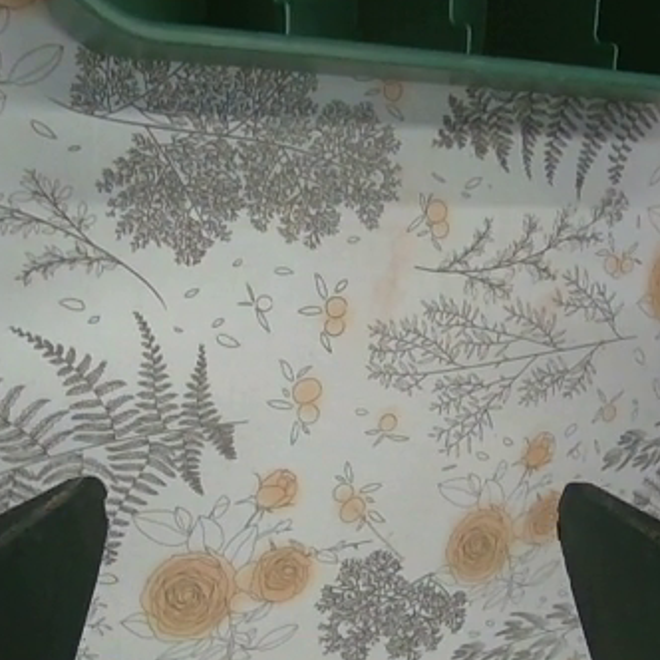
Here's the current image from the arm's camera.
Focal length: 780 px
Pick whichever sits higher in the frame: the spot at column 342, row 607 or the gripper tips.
the gripper tips
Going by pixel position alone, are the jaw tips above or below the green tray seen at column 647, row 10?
below
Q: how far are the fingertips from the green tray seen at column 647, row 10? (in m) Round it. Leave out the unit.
0.27
